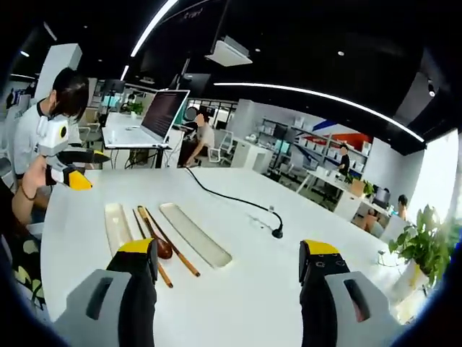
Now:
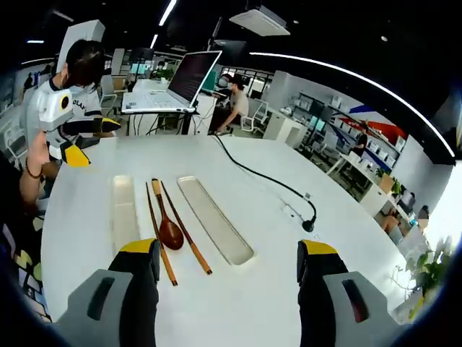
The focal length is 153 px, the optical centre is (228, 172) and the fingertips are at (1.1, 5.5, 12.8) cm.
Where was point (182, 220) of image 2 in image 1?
[168, 236]
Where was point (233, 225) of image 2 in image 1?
[211, 238]
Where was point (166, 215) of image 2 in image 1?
[154, 233]
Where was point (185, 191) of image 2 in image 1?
[167, 214]
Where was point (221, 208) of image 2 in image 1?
[200, 226]
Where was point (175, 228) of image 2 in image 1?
[164, 243]
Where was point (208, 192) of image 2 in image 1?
[186, 214]
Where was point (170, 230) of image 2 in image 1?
[160, 243]
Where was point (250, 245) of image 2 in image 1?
[227, 251]
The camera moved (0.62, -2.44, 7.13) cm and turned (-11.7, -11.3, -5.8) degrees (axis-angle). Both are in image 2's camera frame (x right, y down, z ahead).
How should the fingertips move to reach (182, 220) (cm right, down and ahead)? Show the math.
In image 1: (168, 236)
Lens distortion: too large to triangulate
Estimated depth ≈ 27.3 cm
Right of the camera ≈ -8.9 cm
Down from the camera ≈ 9.0 cm
Offset = (right, down, depth) - fingertips = (-8.9, 9.0, 27.3) - (1.1, 5.5, 12.8) = (-10.0, 3.5, 14.5) cm
Is that point where the fingertips would close? no
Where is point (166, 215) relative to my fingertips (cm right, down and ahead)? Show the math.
In image 1: (154, 233)
Lens distortion: too large to triangulate
Estimated depth ≈ 25.9 cm
Right of the camera ≈ -11.6 cm
Down from the camera ≈ 7.8 cm
Offset = (right, down, depth) - fingertips = (-11.6, 7.8, 25.9) - (1.1, 5.5, 12.8) = (-12.7, 2.3, 13.1) cm
Is that point where the fingertips would close? no
